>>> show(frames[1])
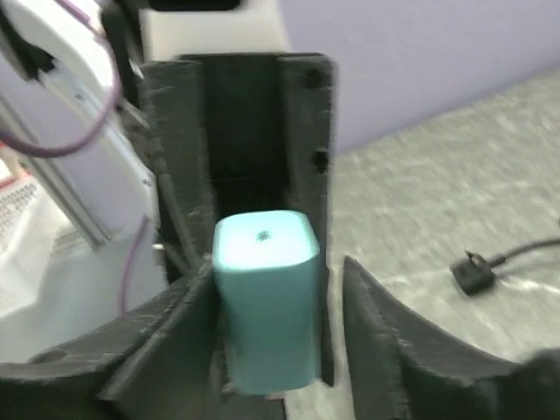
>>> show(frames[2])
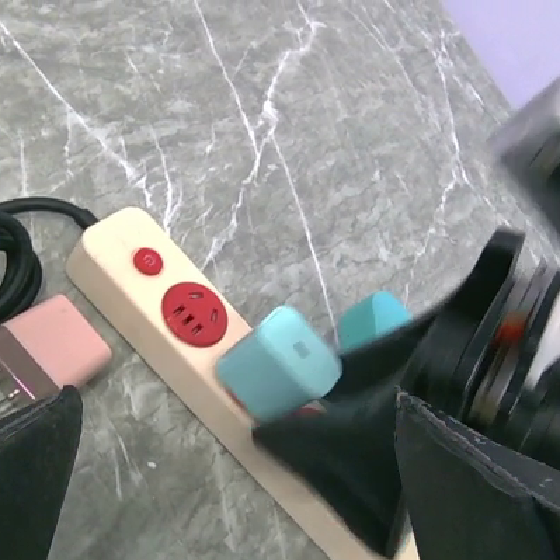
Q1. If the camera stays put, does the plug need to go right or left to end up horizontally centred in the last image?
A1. Right.

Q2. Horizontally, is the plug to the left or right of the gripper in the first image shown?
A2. Right.

